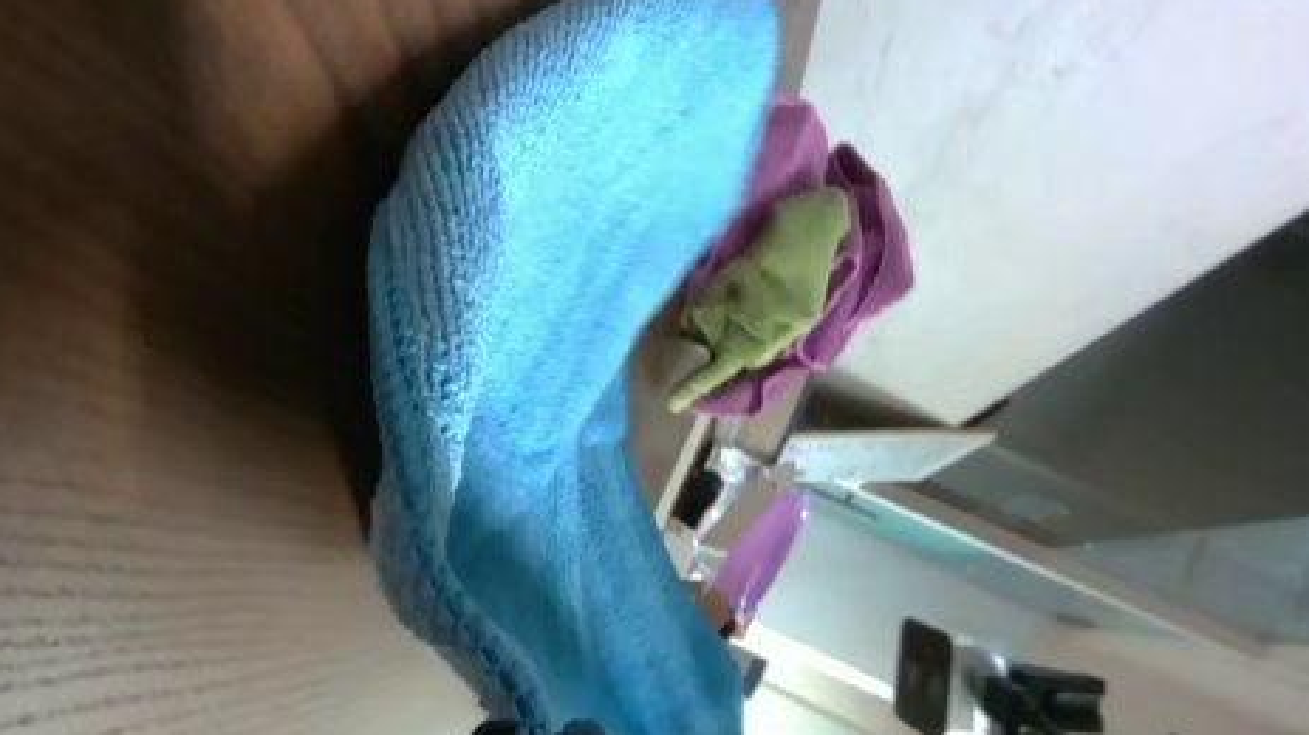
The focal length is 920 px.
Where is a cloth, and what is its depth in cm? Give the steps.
Pixel: (756, 309)
Endpoints: (722, 271), (797, 336)
Apparent size = sqrt((797 - 722)**2 + (336 - 271)**2) = 99 px
True size ~ 6.2 cm
Distance from the camera = focal length * true size / apparent size = 920 * 6.2 / 99 = 57.6 cm
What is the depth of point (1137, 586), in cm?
223.7
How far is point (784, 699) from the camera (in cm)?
330.4
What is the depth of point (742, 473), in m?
1.42
